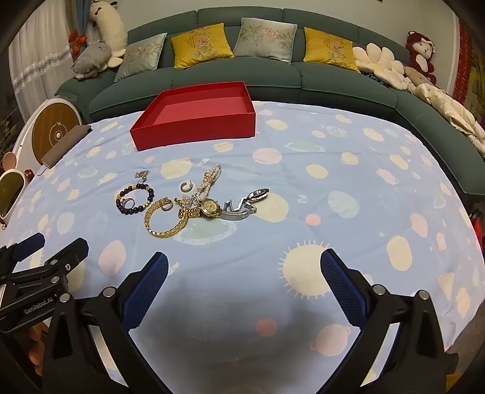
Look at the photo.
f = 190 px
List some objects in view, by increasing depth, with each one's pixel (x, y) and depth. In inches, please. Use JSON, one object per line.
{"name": "gold wristwatch", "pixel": [209, 208], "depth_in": 8.5}
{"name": "gold bracelet", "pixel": [165, 204], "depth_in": 9.4}
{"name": "black bead bracelet", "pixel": [121, 202], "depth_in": 9.4}
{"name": "red box", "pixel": [223, 110], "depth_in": 16.6}
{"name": "light green floral pillow", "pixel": [142, 56], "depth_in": 37.4}
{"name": "yellow pillow", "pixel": [192, 47], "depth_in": 37.6}

